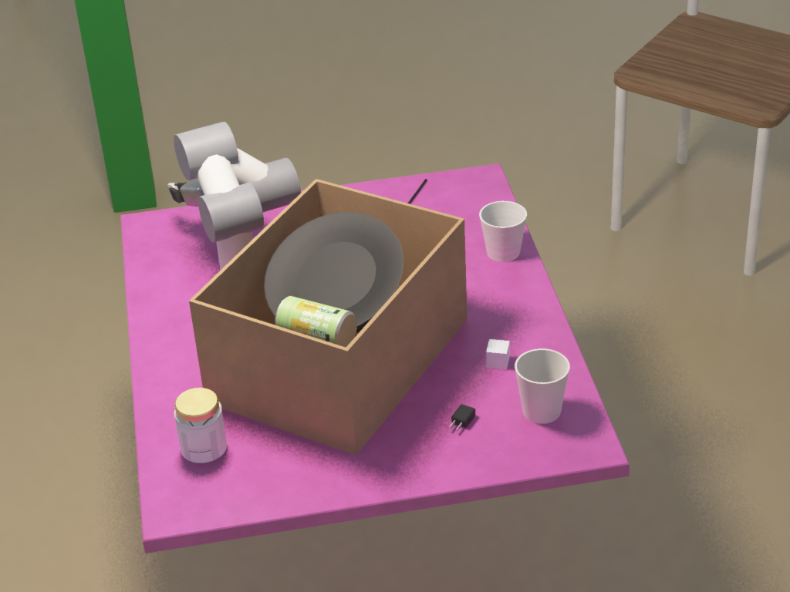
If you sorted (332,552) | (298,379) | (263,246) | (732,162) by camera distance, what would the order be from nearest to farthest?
1. (298,379)
2. (263,246)
3. (332,552)
4. (732,162)

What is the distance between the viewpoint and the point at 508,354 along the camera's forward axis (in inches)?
109.73

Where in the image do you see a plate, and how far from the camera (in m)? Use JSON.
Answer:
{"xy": [337, 264], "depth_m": 2.737}

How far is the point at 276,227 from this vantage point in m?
2.79

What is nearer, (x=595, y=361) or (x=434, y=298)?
(x=434, y=298)

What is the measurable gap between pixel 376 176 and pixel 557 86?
2.322 ft

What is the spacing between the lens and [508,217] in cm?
304.6

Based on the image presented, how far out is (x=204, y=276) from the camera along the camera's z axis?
3.04m

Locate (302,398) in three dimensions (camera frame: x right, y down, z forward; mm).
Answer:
(-150, 168, 2608)

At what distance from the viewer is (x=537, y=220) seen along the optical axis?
4282 mm

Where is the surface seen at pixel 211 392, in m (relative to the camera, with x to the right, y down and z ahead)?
(-0.297, 0.157, 2.601)

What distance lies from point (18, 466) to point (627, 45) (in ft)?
7.93

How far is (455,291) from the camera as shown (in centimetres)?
281.2

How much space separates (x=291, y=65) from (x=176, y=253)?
2026mm

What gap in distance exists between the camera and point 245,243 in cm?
287.6

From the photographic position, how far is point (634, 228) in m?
4.23

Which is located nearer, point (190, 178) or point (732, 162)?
point (190, 178)

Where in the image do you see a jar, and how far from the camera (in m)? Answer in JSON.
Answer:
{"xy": [200, 425], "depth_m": 2.568}

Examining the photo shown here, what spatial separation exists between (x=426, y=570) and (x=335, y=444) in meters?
0.76
